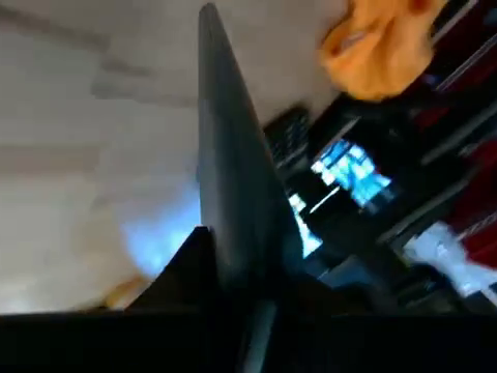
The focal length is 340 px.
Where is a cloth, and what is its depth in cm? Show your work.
Location: (375, 53)
Endpoints: (320, 50), (431, 50)
Size in the image = 431 - 320 = 111 px
Real size ≈ 11.1 cm
Depth = focal length * real size / size in the image = 340 * 11.1 / 111 = 34.0 cm
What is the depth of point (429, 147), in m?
0.631
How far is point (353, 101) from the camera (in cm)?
49.0
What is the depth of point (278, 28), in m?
0.288
